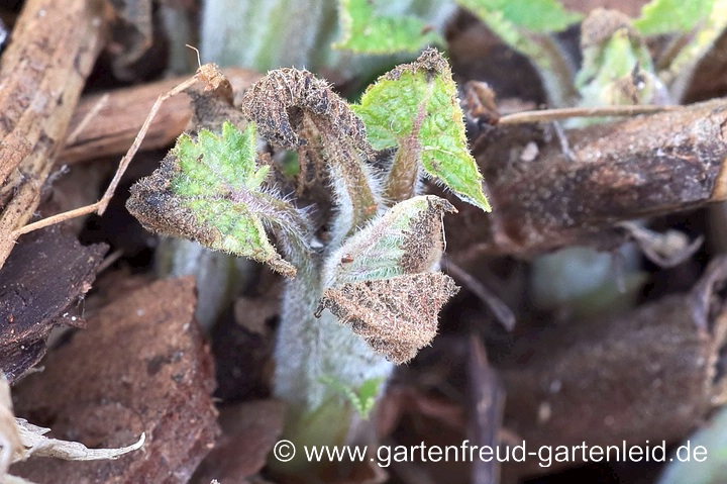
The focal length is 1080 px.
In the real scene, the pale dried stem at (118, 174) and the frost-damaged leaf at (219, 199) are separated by 1.8 centimeters, point to point.
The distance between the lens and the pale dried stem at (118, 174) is 12.6 centimeters.
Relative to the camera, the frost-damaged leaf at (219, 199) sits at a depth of 11.5 centimeters.
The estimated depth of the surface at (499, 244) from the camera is 15.3 centimeters.
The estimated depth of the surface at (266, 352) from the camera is 15.0 centimeters.
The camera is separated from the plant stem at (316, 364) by 13.7 centimeters.
